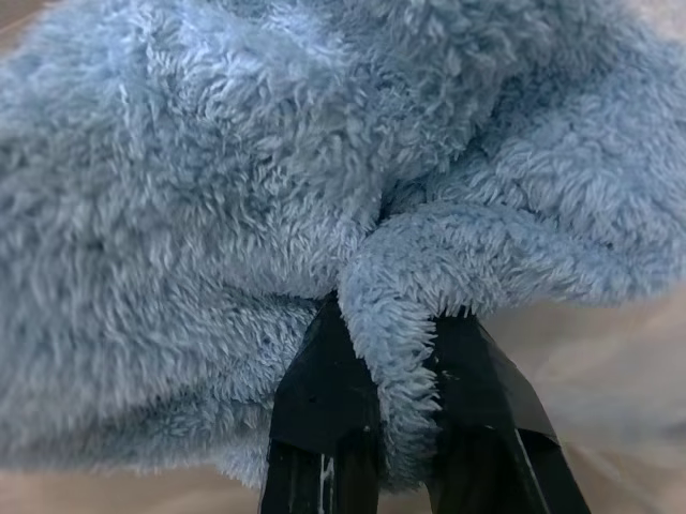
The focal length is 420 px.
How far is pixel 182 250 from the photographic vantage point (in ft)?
0.21

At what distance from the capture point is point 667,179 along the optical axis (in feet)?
0.20

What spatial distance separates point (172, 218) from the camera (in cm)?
6.0

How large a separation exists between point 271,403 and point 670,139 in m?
0.08

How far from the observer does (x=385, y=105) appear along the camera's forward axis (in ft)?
0.20

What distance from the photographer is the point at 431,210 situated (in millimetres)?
69

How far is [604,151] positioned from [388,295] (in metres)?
0.04

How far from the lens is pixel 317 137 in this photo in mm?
60

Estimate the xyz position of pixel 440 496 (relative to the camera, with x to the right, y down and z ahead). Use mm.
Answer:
(15, 36, 63)

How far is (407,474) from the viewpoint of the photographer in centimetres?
6.4

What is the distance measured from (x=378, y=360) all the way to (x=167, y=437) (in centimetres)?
4.1

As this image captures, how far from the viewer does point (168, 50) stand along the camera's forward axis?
57 millimetres

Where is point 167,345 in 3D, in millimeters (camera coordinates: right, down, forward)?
(-27, 14, 67)

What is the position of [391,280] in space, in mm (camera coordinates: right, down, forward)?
(8, 4, 65)

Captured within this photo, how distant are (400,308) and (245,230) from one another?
2.7 centimetres

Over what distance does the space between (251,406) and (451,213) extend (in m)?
0.05

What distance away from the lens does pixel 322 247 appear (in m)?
0.07

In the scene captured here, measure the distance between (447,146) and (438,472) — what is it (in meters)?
0.05
